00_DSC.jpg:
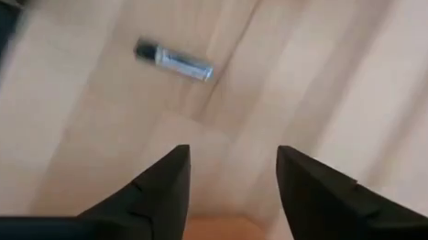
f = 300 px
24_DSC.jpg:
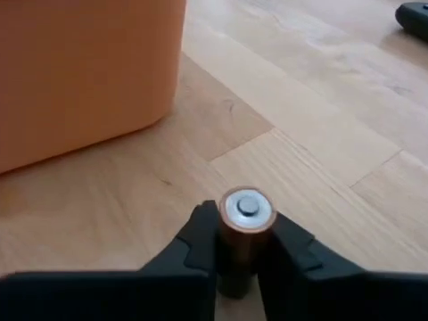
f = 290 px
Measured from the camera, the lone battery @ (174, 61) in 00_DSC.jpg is 6.0 in away.
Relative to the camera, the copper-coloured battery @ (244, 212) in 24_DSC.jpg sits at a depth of 3.1 in.
